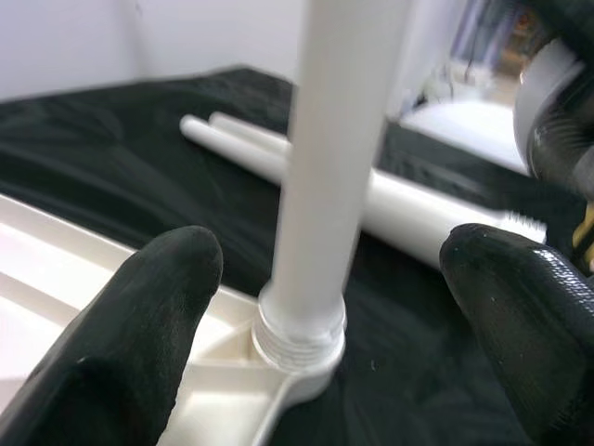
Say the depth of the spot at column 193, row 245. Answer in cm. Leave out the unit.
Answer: 8.6
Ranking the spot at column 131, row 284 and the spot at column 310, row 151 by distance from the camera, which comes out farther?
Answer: spot at column 310, row 151
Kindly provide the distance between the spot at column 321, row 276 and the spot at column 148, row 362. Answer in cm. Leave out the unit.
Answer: 11.9
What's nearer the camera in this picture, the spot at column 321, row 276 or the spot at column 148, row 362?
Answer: spot at column 148, row 362
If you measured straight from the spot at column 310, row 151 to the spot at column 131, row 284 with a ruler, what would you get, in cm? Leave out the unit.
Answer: 9.2
